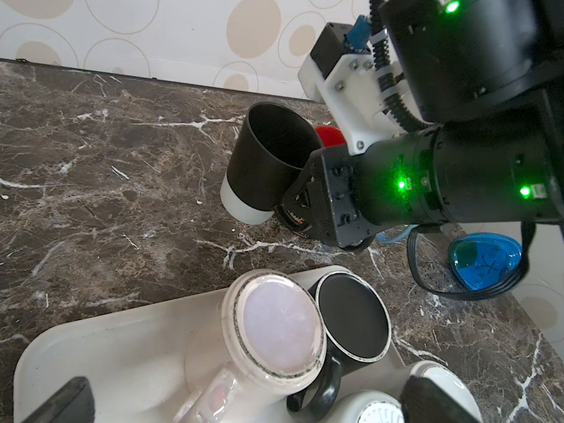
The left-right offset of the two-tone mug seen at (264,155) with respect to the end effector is 1.6 cm right.
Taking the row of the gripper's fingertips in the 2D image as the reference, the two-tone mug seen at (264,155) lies above it.
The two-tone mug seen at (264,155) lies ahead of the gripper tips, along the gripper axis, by 22.3 cm.
